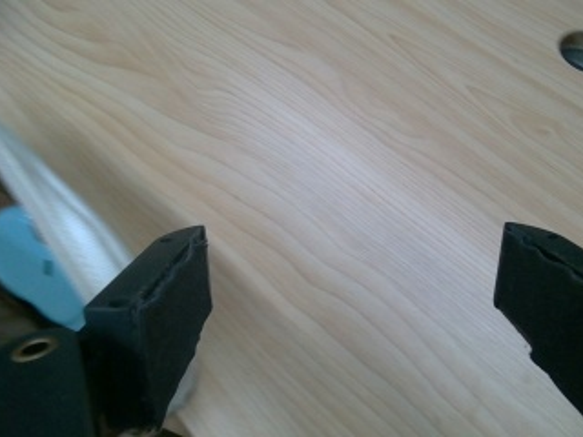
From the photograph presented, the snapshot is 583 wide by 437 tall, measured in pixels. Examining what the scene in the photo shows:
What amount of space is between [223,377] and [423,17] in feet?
1.001

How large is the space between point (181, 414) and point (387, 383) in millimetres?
103

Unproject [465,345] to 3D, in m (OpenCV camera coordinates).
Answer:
(0.093, 0.067, 0.203)

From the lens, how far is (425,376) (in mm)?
198

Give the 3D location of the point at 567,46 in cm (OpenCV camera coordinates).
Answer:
(21.8, -13.6, 29.6)

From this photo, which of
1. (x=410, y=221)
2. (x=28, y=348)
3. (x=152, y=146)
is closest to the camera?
(x=28, y=348)

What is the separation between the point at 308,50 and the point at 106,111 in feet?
0.504

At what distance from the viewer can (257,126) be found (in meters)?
0.272

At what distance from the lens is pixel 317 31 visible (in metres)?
0.312

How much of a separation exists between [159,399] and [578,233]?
253 millimetres

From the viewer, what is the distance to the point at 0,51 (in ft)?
1.044

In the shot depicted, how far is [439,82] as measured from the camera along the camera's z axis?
283mm

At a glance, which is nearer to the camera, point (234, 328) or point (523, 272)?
point (523, 272)

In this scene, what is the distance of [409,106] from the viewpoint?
274 millimetres

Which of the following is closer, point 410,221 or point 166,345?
point 166,345

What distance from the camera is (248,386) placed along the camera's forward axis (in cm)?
20.0

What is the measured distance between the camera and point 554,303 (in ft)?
0.242
